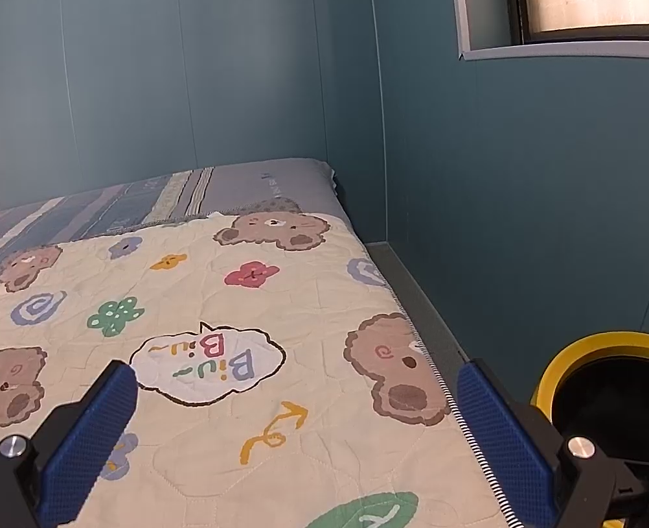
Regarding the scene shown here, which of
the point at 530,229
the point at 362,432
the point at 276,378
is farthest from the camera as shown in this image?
the point at 530,229

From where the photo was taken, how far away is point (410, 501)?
0.847 feet

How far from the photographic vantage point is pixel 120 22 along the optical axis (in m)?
1.391

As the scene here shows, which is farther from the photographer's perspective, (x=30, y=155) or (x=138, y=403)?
(x=30, y=155)

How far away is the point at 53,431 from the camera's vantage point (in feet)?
0.216

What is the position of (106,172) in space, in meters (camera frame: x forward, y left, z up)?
(1.675, 1.046, 0.438)

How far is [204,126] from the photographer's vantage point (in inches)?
65.43

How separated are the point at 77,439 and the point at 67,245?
0.927m

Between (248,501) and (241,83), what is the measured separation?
1.682 m

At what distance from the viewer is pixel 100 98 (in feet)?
5.003

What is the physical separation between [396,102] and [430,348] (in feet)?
3.202

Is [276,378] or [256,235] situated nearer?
[276,378]

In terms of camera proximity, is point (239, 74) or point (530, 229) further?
point (239, 74)

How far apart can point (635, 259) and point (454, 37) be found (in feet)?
2.531

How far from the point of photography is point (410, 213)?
62.33 inches

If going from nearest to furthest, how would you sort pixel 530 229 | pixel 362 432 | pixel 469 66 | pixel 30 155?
pixel 362 432
pixel 530 229
pixel 469 66
pixel 30 155

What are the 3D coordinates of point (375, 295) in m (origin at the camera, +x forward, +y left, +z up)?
(0.554, -0.071, -0.044)

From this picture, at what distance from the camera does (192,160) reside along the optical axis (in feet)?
5.632

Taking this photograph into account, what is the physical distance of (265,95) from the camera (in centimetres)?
164.0

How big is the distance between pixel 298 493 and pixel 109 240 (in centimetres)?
74.2

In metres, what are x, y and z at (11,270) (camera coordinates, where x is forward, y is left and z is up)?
(0.722, 0.732, -0.023)

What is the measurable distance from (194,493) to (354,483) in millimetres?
134

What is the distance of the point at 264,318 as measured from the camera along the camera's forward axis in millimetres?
520
